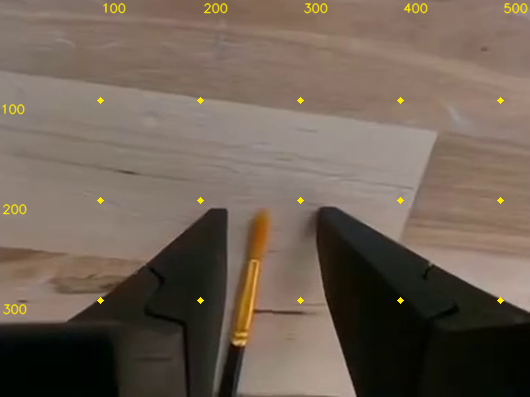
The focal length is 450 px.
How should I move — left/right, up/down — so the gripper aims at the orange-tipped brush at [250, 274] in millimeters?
7mm to the left, 16mm down

